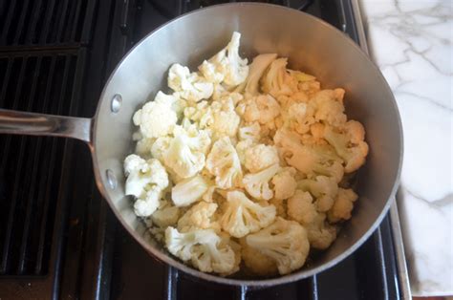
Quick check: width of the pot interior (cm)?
approx. 22.6cm

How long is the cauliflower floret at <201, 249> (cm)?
approx. 5.3cm

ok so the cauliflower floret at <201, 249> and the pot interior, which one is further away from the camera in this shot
the pot interior

